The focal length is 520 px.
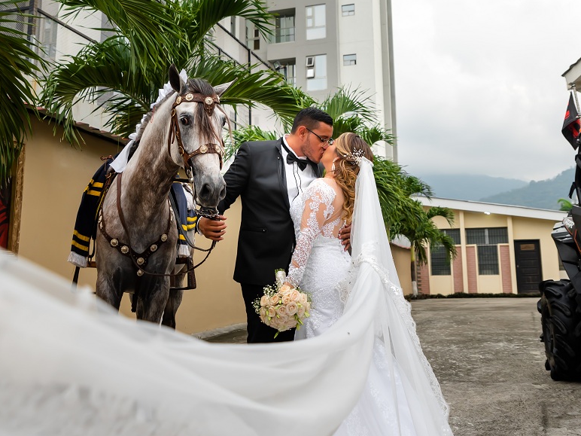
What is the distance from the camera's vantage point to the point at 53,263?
229 inches

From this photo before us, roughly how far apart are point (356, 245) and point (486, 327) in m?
7.95

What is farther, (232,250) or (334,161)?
(232,250)

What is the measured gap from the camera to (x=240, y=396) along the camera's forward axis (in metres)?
1.22

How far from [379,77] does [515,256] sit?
14131 millimetres

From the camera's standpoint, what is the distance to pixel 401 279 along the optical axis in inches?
1036

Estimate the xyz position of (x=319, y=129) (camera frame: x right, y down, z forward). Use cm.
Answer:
(19, -59, 347)

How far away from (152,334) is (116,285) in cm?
243

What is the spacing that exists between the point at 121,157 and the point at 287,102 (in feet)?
11.0

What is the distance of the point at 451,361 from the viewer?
6.34 m

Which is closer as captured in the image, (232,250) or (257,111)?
(232,250)

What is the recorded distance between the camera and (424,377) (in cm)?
267

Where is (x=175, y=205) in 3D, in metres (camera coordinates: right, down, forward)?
(-0.85, -0.09, 3.85)

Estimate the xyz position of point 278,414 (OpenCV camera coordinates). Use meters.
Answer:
(-0.03, 0.49, 1.30)

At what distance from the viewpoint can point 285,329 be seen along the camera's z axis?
280 centimetres

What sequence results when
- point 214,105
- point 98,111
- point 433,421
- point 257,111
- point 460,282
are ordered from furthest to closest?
point 460,282 → point 257,111 → point 98,111 → point 214,105 → point 433,421

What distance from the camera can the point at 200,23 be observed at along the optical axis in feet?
21.0

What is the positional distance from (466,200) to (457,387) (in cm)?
2608

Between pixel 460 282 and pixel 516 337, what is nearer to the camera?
pixel 516 337

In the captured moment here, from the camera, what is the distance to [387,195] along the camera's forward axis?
9804 mm

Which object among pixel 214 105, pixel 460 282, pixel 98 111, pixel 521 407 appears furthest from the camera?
pixel 460 282

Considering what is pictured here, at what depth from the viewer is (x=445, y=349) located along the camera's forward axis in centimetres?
737

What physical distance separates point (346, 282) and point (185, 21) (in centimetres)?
448
